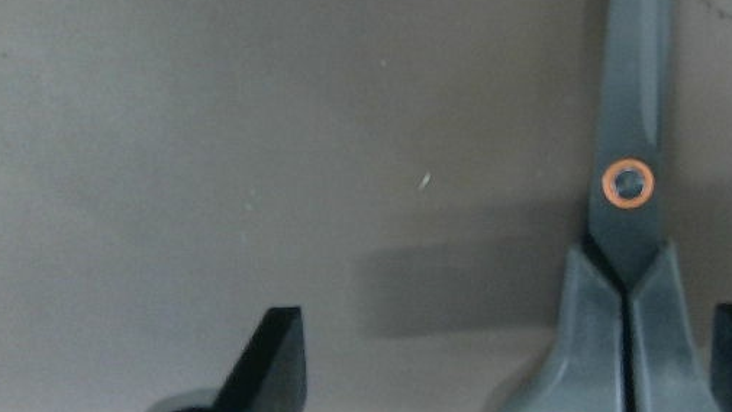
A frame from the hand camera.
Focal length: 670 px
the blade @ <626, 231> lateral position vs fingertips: 26 millimetres right
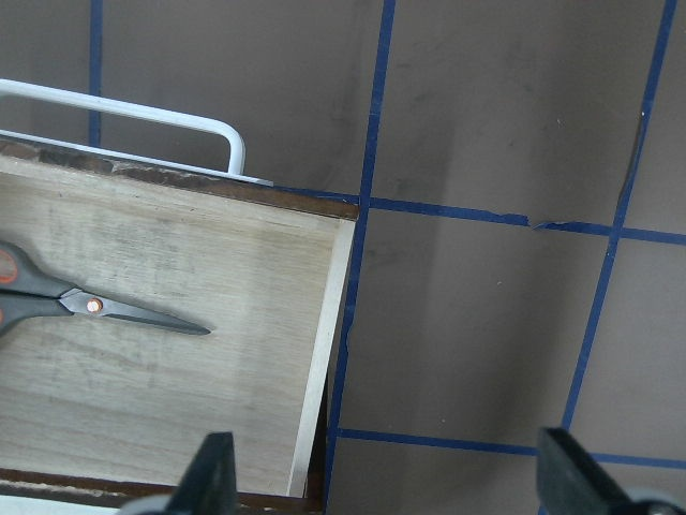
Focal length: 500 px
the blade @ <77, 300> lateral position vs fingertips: 196 millimetres left
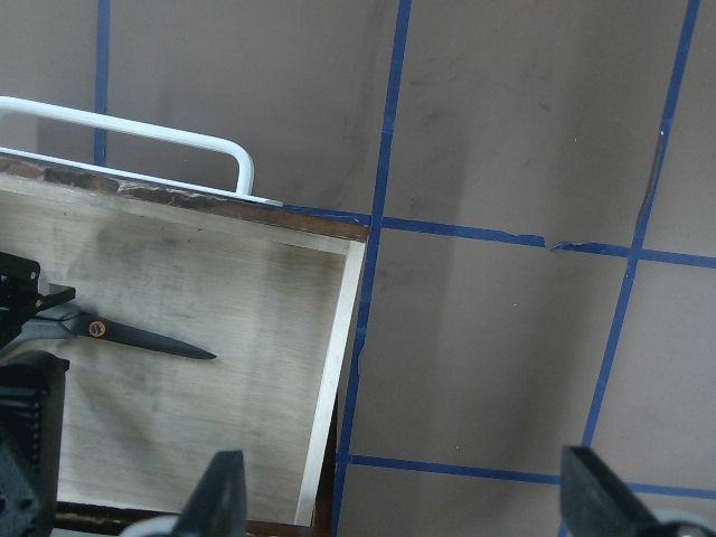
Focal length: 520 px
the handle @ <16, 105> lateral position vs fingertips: 217 millimetres left
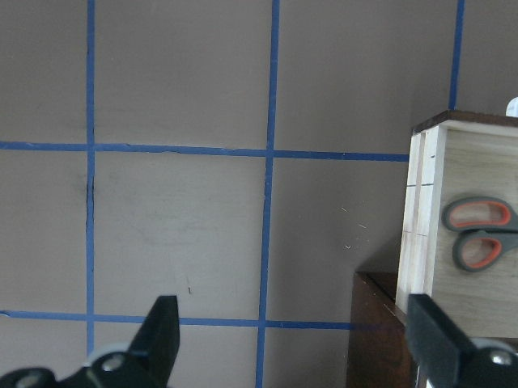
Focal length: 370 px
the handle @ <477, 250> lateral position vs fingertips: 220 millimetres right
